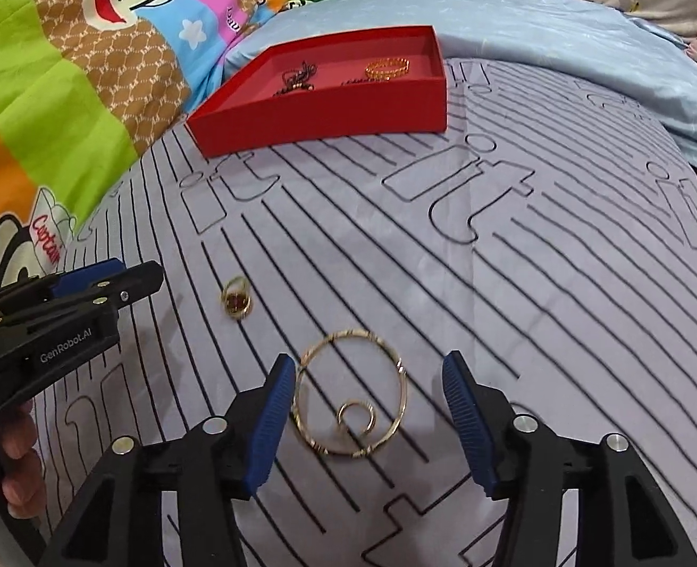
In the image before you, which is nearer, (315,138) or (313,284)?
(313,284)

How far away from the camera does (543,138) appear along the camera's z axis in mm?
226

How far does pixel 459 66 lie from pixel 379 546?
0.466m

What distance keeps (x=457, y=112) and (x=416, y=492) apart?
0.973 ft

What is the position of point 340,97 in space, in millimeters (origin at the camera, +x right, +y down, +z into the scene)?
(-8, -148, 234)

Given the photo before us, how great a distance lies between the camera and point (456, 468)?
11.8 cm

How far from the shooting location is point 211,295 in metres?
0.199

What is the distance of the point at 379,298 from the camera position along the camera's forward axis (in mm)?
174

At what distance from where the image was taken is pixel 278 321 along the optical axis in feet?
0.586

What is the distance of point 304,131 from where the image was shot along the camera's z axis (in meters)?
0.267

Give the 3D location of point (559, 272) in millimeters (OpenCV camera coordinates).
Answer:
(117, -6, 157)

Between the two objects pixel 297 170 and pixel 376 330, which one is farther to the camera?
pixel 297 170

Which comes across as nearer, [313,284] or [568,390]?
[568,390]

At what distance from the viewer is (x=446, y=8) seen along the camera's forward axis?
0.459 meters

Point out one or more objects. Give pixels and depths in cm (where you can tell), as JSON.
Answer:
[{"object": "gold bangle", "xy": [349, 392]}, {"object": "red tray", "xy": [325, 121], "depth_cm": 25.6}, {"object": "striped bed sheet", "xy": [526, 294], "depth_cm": 15.5}]

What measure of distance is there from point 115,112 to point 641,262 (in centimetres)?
59.4

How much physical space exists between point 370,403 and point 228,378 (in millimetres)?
78

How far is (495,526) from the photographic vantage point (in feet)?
0.323
